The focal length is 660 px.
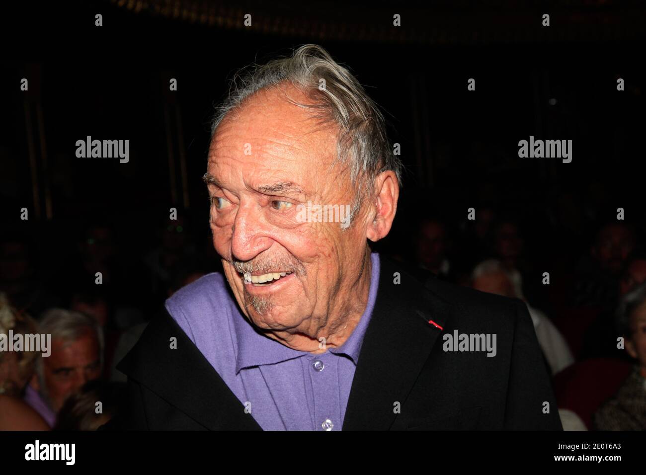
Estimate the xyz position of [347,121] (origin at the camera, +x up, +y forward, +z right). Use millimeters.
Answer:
(234, 1333, 50)

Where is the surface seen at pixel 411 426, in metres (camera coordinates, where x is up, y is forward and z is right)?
(-0.39, 1.37, 0.18)

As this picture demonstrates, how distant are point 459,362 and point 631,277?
3118mm

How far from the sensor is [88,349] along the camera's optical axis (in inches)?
133

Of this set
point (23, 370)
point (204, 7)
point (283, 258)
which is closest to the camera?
point (283, 258)

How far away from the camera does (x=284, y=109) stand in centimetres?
126

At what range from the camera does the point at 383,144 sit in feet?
4.84

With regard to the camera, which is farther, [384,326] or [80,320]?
[80,320]

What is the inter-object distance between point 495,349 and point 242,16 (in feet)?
13.1

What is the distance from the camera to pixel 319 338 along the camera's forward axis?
1.44m

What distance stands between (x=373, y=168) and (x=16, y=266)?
4123 mm

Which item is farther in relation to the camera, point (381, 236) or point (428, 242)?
point (428, 242)

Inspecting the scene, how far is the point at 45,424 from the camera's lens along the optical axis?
2.13 metres

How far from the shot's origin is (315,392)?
4.66 feet

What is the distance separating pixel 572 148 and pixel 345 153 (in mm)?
9529

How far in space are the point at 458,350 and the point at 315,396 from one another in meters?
0.33

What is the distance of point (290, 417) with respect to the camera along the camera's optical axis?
1409 mm

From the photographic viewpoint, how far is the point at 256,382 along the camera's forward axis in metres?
1.43

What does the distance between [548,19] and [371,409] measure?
15.4 ft

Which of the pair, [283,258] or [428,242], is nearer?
[283,258]

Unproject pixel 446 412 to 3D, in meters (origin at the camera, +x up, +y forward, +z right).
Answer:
(-0.37, 1.40, 0.26)

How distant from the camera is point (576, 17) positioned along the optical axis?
17.0 feet

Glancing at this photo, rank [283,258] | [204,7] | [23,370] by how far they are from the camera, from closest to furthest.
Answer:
[283,258], [23,370], [204,7]
